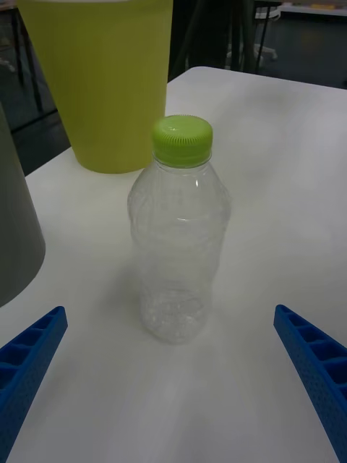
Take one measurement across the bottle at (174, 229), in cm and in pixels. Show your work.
Real span ≈ 6.2 cm
Endpoints: (131, 235), (227, 223)
Apparent span = √((227 - 131)² + (235 - 223)²) = 97 px
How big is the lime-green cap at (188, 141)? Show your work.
Real span ≈ 3.0 cm
Endpoints: (153, 141), (212, 141)
Apparent span = 212 - 153 = 59 px
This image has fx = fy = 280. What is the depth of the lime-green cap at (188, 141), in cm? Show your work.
Distance = focal length · real span / apparent span = 280 · 3.0 / 59 = 14.2 cm
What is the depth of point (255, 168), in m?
0.48
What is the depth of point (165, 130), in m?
0.14
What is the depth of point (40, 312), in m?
0.29
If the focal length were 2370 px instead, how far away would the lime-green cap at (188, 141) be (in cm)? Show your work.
Distance = focal length · real span / apparent span = 2370 · 3.0 / 59 = 120.5 cm
